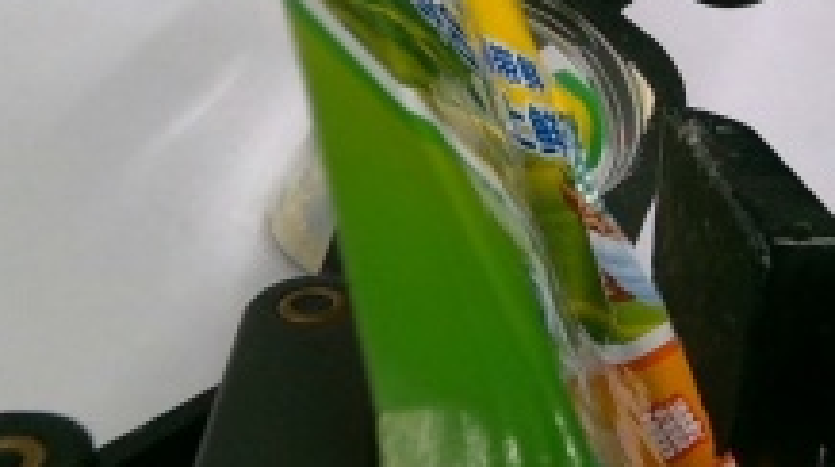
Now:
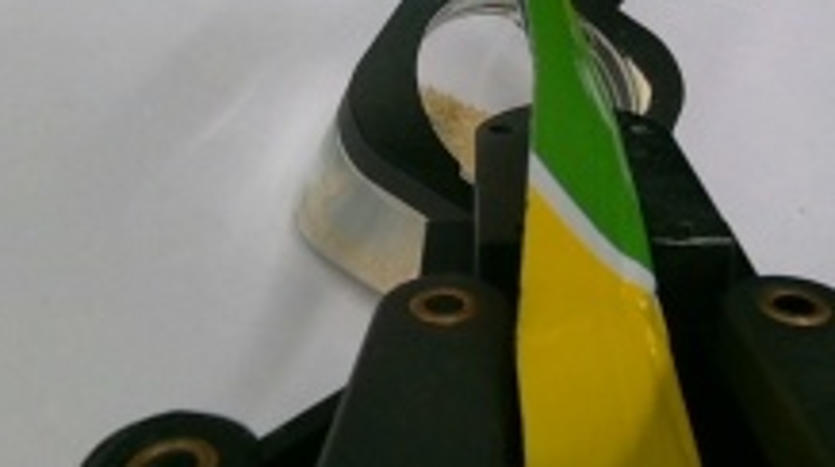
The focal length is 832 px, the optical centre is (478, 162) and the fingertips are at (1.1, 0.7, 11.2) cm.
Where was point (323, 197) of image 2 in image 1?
[300, 199]
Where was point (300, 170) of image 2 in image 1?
[277, 169]
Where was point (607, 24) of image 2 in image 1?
[609, 28]
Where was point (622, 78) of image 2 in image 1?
[625, 84]
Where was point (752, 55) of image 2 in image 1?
[737, 79]
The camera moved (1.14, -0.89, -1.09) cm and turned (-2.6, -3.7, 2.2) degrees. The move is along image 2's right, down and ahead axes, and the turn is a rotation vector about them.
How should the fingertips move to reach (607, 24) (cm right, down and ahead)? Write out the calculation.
Match in image 1: (609, 28)
Lens distortion: small
Corrected for the turn = (609, 28) rotated by (2.6, 3.7, -2.2) degrees = (660, -19)
Shift in x = 660 - 607 = 53 px
Pixels from centre = 660 - 478 = 182 px
Depth = (focal length · move right - pixels from centre · move ahead) / shift = (832 · 1.14 - 182 · (-1.09)) / 53 = (948.48 - (-198.38)) / 53 = 1146.86 / 53 = 21.6 cm
Right of the camera = (x - centre x) · depth / focal length = (607 - 478) · 21.6 / 832 = 3.3 cm
Down from the camera = (y - centre y) · depth / focal length = (24 - 162) · 21.6 / 832 = -3.6 cm
From the fingertips = (right, down, depth) - fingertips = (3.3, -3.6, 21.6) - (1.1, 0.7, 11.2) = (2.2, -4.3, 10.4) cm
Between the fingers? no
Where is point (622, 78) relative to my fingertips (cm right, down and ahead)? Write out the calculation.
Match in image 1: (625, 84)
Lens distortion: small
Corrected for the turn = (625, 84) rotated by (2.6, 3.7, -2.2) degrees = (678, 38)
Shift in x = 678 - 622 = 56 px
Pixels from centre = 678 - 478 = 200 px
Depth = (focal length · move right - pixels from centre · move ahead) / shift = (832 · 1.14 - 200 · (-1.09)) / 56 = (948.48 - (-218)) / 56 = 1166.48 / 56 = 20.8 cm
Right of the camera = (x - centre x) · depth / focal length = (622 - 478) · 20.8 / 832 = 3.6 cm
Down from the camera = (y - centre y) · depth / focal length = (78 - 162) · 20.8 / 832 = -2.1 cm
From the fingertips = (right, down, depth) - fingertips = (3.6, -2.1, 20.8) - (1.1, 0.7, 11.2) = (2.5, -2.8, 9.6) cm
Between the fingers? no
